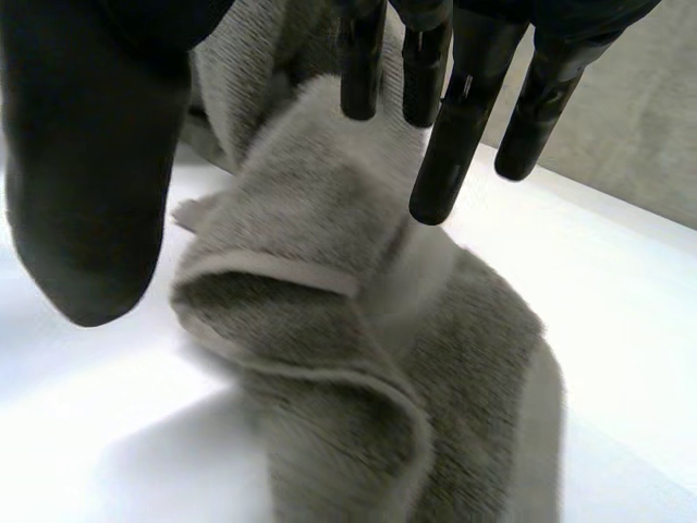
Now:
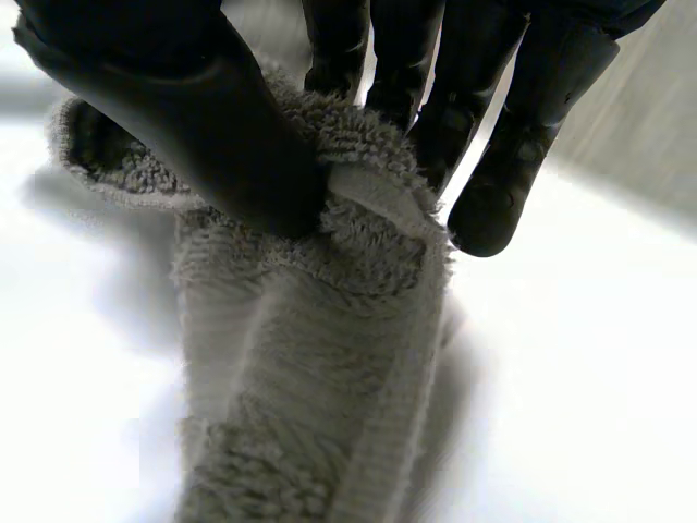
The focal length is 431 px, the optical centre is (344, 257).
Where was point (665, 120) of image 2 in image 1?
[683, 146]
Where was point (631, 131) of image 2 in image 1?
[650, 156]
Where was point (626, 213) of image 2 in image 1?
[651, 232]
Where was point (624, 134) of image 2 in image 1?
[644, 159]
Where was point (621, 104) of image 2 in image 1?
[639, 132]
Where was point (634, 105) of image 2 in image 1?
[652, 133]
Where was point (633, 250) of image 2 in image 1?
[662, 265]
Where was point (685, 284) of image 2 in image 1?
out of view
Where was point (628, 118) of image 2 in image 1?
[647, 144]
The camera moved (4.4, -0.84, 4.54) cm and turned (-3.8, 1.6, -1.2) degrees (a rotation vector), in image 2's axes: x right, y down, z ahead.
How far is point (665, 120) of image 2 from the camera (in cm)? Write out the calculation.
In image 1: (683, 146)
Lens distortion: small
Without the rotation = (683, 146) rotated by (3.8, -1.6, 1.2) degrees = (673, 125)
Shift in x = 673 - 665 = 8 px, too small to triangulate
Depth by eye ≈ 52.5 cm
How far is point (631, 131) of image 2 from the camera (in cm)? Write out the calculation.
In image 1: (650, 156)
Lens distortion: small
Without the rotation = (650, 156) rotated by (3.8, -1.6, 1.2) degrees = (640, 134)
Shift in x = 640 - 631 = 9 px, too small to triangulate
Depth by eye ≈ 55.2 cm
